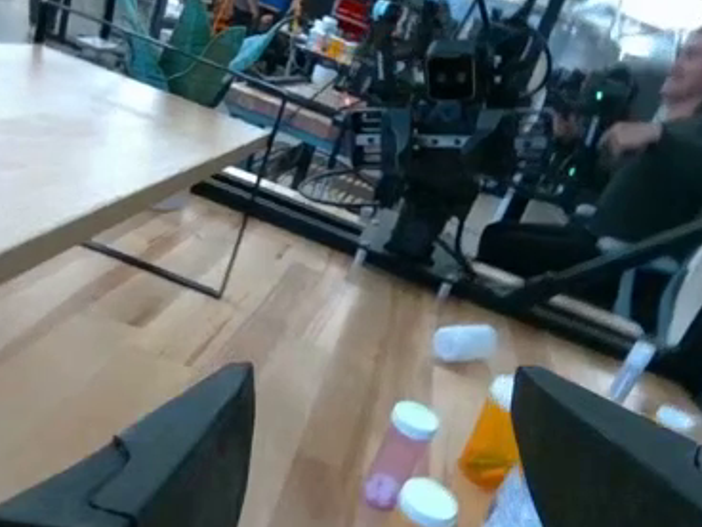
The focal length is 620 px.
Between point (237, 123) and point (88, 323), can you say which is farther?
point (237, 123)

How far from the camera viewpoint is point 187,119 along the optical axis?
1.390 ft

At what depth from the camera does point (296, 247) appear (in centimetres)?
71.8

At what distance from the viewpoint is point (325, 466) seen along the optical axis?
378mm

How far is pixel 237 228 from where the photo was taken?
2.311 ft

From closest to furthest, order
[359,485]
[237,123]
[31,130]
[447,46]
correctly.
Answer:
[31,130], [359,485], [237,123], [447,46]

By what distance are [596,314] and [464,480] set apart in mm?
467

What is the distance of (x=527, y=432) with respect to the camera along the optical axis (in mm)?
100

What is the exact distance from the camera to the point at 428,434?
1.110 feet

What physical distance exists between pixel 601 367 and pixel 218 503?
0.70 metres

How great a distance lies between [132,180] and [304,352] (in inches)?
10.14

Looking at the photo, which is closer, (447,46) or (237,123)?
(237,123)

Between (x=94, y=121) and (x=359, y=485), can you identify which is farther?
(x=359, y=485)

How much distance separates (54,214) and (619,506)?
199mm

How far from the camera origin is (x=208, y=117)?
1.497ft

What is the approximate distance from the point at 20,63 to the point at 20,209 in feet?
0.81

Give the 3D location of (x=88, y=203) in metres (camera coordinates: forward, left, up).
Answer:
(0.235, 0.100, 0.023)

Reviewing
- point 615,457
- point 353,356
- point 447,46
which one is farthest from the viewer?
point 447,46

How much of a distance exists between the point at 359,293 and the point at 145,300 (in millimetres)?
241

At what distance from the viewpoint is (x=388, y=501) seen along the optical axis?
35.9cm

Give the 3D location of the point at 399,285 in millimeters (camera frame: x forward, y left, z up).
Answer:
(723, -56, -26)

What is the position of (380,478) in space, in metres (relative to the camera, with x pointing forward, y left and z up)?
(0.361, -0.017, -0.127)

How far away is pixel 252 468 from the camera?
1.160 feet
